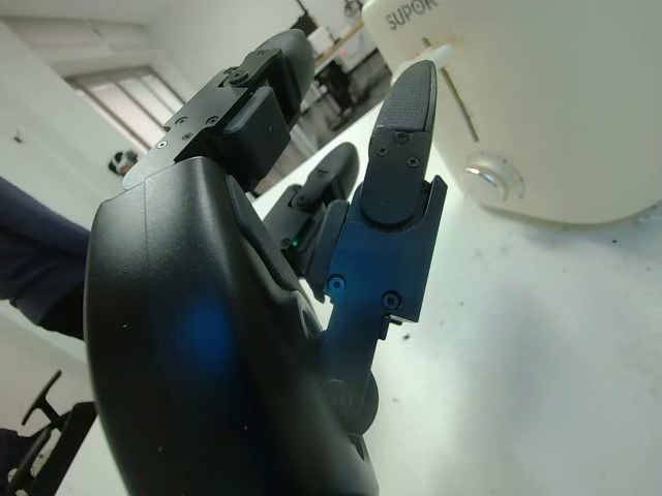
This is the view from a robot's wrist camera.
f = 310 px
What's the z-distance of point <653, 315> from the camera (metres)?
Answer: 0.120 metres.
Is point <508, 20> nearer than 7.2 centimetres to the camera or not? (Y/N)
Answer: N.
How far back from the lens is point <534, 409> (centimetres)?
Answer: 12.6 centimetres.
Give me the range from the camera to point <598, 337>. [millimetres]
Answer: 128 millimetres.
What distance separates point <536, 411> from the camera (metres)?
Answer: 0.125 metres.
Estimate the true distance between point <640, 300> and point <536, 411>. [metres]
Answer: 0.065 metres.
